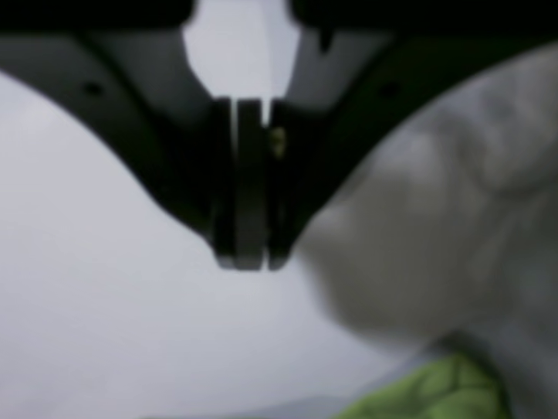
(1) Which of pixel (204, 258) and pixel (544, 74) is at the greater distance from the camera?
Solution: pixel (544, 74)
(2) closer to camera: pixel (309, 348) or pixel (247, 124)?
Solution: pixel (247, 124)
(3) Can you tell me whether pixel (187, 385) or pixel (437, 266) is closer to the camera?
Solution: pixel (187, 385)
(4) Looking at this photo, what's the depth of pixel (370, 235)?
Solution: approx. 19.1 centimetres
(5) Measure the straight-line distance from pixel (204, 258) to pixel (437, 266).
Solution: approx. 11.3 centimetres
